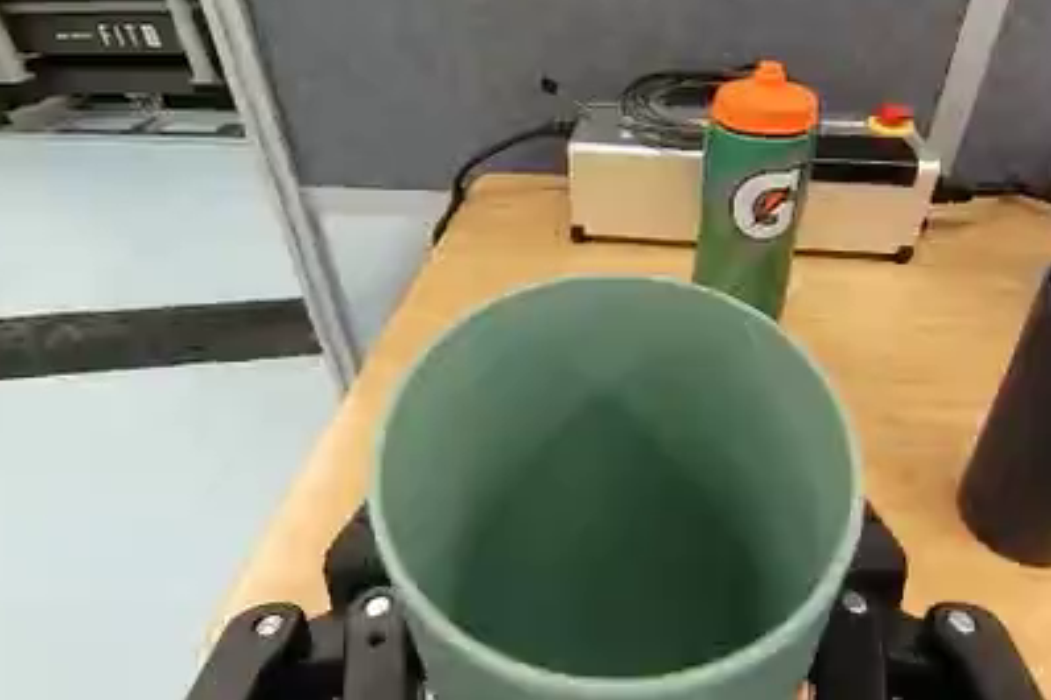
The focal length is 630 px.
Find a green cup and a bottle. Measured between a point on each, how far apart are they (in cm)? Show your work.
Green cup: pixel (616, 474), depth ~ 15.2 cm
Bottle: pixel (764, 117), depth ~ 40.2 cm
Offset in the image plane ~ 19.4 cm
Depth offset = 40.2 - 15.2 = 25.0 cm
Straight-line distance = sqrt(offset in the image plane**2 + depth offset**2) = sqrt(19.4**2 + 25.0**2) = 31.6 cm
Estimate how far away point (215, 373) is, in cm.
146.8
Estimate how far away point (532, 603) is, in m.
0.17
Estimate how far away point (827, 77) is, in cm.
75.0
